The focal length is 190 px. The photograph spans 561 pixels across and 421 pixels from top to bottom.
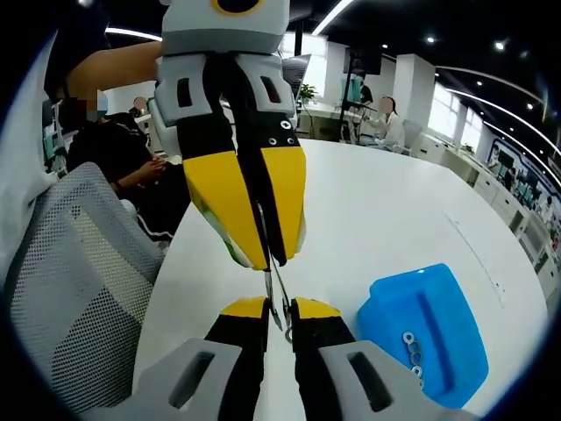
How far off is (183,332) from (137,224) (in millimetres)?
141

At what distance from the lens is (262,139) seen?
7.4 cm

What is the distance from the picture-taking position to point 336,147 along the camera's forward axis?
1.987 feet

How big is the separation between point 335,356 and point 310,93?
3217 millimetres

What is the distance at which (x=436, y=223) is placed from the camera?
0.987ft

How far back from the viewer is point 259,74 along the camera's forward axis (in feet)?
0.280

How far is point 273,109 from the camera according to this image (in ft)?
0.265

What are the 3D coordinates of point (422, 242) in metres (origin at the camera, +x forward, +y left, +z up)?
(0.253, -0.247, -0.049)

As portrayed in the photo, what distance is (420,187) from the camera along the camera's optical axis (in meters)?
0.433

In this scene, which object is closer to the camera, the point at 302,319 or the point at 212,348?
the point at 212,348

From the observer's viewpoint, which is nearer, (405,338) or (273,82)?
(273,82)

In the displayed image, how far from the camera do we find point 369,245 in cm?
24.6

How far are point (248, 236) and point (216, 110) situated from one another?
58 mm

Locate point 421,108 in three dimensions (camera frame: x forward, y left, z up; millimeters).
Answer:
(2650, -3007, 2296)

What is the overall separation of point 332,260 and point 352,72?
199.6 cm

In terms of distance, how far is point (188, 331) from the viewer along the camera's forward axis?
0.442 ft

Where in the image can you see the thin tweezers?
(269,285)

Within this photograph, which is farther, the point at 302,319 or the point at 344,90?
the point at 344,90
